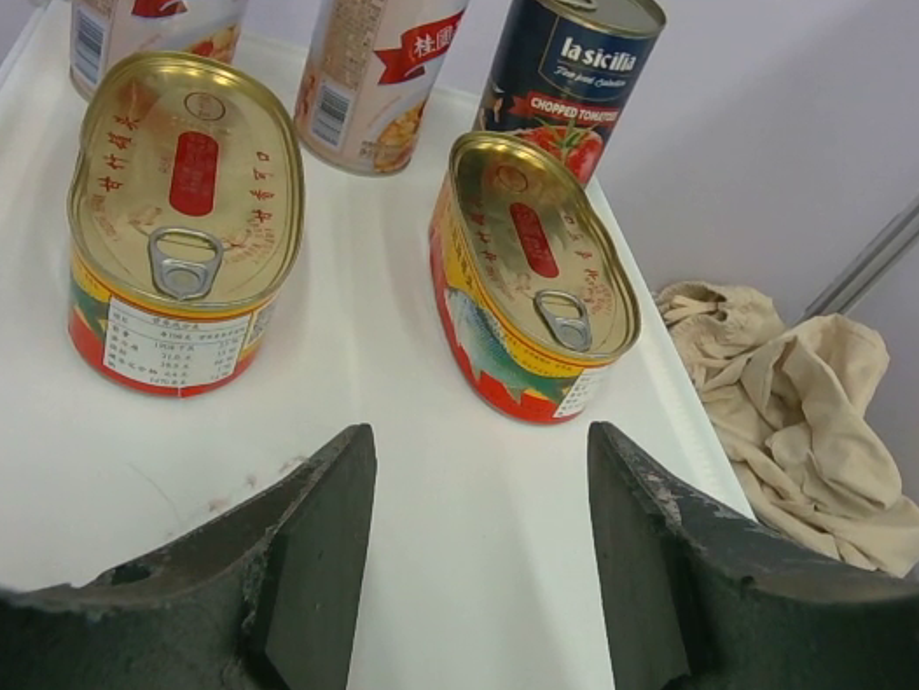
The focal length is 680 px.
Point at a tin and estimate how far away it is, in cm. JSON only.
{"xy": [186, 201], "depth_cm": 22.3}
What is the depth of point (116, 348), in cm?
19.9
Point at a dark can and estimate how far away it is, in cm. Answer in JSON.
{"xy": [580, 28], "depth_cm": 30.5}
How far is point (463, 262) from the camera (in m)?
0.269
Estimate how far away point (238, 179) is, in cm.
24.2
